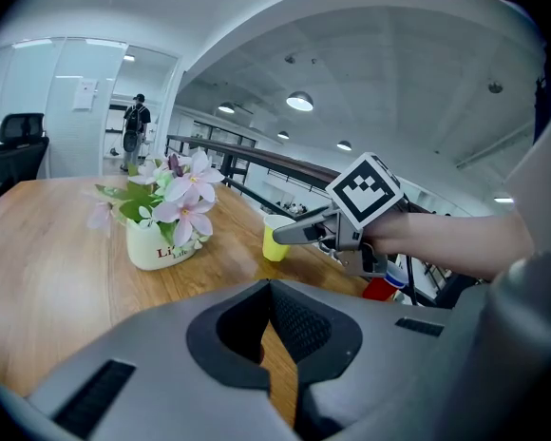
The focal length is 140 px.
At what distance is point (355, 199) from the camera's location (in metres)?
0.149

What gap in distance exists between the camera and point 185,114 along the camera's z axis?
3.626 meters

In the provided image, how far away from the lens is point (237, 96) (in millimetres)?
3832

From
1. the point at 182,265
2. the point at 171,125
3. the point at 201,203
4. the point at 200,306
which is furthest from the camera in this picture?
the point at 171,125

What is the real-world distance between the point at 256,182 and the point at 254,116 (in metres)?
3.088

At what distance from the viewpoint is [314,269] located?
1.105ft

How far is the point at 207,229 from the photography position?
16.7cm

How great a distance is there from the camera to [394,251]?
16.4 cm

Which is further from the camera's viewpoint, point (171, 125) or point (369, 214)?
point (171, 125)

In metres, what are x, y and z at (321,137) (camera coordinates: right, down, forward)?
(1.864, -3.272, 5.061)

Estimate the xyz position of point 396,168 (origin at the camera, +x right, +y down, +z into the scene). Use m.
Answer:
(4.035, -1.653, 3.819)

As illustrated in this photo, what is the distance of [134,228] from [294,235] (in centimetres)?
23.3

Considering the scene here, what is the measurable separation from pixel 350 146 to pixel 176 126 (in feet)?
19.963

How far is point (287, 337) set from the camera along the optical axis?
3.30 inches

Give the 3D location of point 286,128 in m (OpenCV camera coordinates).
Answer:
(0.528, -4.065, 5.667)

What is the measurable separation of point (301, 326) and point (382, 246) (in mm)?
164

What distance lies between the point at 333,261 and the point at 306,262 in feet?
0.332

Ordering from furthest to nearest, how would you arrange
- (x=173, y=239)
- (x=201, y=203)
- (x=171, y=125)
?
(x=171, y=125) → (x=201, y=203) → (x=173, y=239)

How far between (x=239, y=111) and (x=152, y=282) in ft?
19.261

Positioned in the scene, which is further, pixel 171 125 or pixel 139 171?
pixel 171 125

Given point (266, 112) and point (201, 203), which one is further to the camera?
point (266, 112)

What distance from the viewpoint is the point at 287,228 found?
21.5 centimetres

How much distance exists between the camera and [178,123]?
3.593 meters
